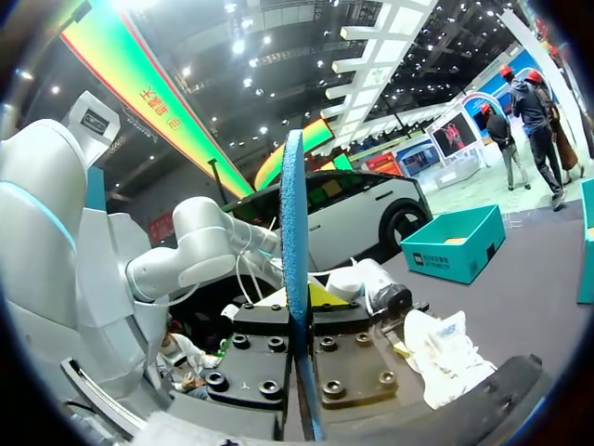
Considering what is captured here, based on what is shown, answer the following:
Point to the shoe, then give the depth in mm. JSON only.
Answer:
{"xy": [436, 347], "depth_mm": 211}

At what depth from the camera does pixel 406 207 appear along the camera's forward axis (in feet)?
9.060

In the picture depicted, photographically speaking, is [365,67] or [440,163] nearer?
[365,67]

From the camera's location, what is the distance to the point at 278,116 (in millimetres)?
6484

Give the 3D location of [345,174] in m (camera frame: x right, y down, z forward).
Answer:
(0.727, -0.627, 2.962)

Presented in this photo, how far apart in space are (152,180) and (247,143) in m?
3.842

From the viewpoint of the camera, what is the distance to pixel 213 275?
1.278ft

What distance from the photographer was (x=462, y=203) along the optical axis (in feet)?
11.142

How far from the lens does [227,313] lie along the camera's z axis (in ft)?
5.450

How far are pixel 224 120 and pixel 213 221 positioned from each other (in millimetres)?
6580

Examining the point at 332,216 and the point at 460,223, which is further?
the point at 332,216

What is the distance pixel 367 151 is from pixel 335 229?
5506mm

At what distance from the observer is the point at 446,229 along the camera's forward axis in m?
0.769

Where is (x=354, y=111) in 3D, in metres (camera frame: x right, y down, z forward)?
(2.245, -4.217, 7.028)

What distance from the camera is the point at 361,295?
1.744 feet

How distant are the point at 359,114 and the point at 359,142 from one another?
1233mm

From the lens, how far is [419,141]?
6.397 m

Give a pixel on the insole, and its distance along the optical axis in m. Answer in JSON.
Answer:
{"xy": [295, 214], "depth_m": 0.085}
